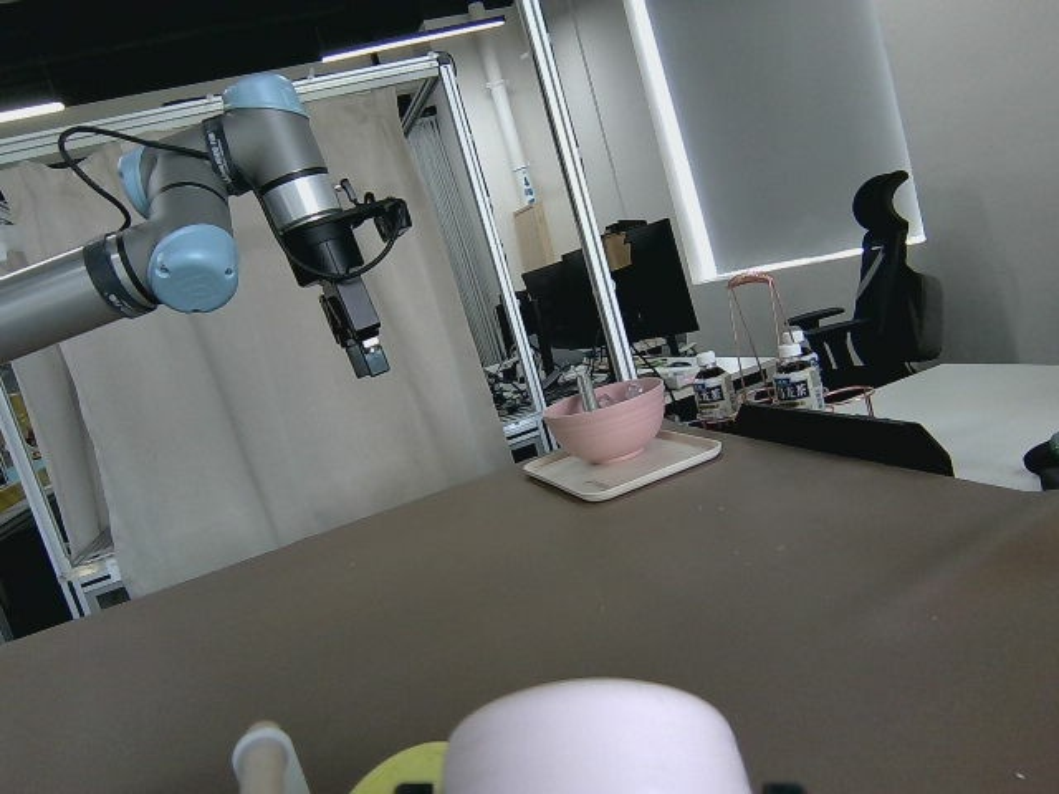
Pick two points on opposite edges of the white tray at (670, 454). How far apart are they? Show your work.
Physical size ≈ 26.1 cm
Edges: (544, 482), (720, 449)
Apparent size = sqrt((720 - 544)^2 + (482 - 449)^2) = 179 px
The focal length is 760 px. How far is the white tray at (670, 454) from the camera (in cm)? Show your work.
Depth = focal length * physical size / apparent size = 760 * 26.1 / 179 = 110.8 cm
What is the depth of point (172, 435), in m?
1.763
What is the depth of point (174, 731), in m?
0.701
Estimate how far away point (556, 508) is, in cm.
103.6
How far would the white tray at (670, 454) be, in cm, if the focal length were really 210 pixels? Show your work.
Depth = focal length * physical size / apparent size = 210 * 26.1 / 179 = 30.6 cm
